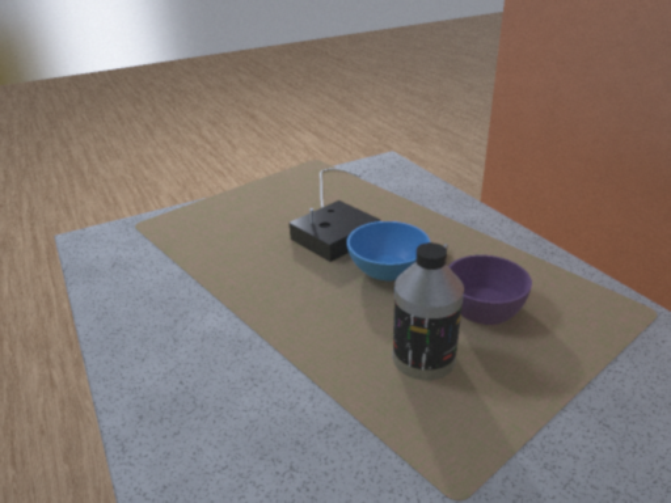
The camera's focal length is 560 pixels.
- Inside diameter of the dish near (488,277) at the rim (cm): 9.5
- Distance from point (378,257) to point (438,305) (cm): 25.7
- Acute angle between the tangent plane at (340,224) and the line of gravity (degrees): 90
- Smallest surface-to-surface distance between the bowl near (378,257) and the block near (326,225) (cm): 1.8
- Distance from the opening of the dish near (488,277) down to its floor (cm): 4.1
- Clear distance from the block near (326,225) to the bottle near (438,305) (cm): 19.0
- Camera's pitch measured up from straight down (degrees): 58
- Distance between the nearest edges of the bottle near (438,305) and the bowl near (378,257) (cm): 8.7
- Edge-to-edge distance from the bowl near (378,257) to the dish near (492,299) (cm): 3.6
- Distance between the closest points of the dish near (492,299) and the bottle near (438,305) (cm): 4.0
